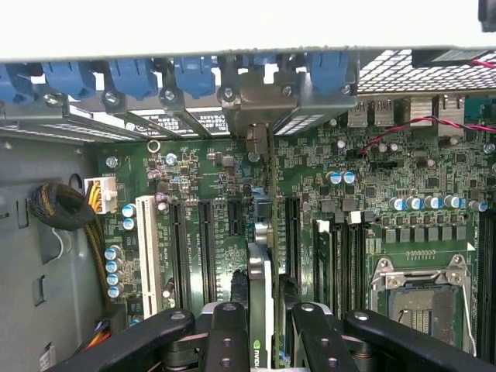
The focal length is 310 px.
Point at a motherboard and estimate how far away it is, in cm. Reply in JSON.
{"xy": [364, 225], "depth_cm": 21.6}
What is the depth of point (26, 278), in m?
0.152
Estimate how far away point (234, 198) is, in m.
0.216
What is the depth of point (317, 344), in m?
0.080
